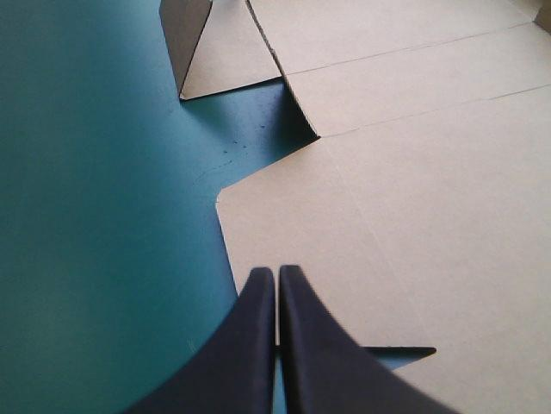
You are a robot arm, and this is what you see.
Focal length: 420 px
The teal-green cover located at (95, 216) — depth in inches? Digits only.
13
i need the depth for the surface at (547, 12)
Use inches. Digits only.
17
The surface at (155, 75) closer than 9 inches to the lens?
No.
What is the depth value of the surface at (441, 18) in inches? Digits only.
18
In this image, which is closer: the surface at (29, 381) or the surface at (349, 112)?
surface at (29, 381)
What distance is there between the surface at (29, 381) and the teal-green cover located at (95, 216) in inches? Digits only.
5
